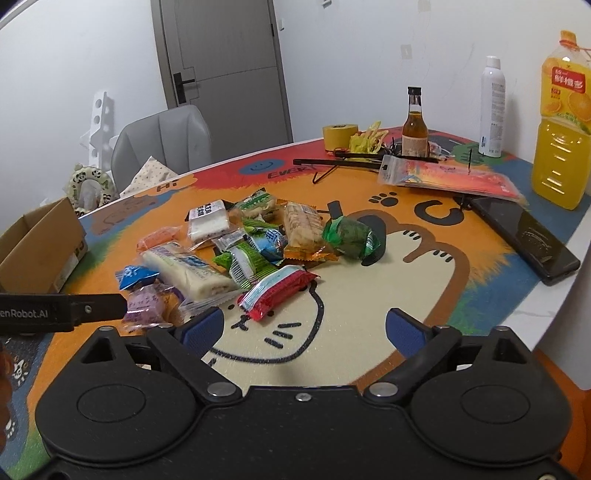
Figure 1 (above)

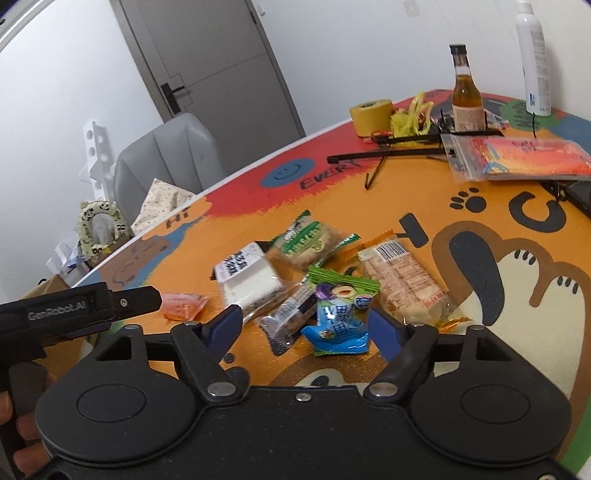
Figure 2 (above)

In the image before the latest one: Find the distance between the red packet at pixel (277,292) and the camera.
22.7 centimetres

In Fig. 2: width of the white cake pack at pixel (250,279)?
5.1 centimetres

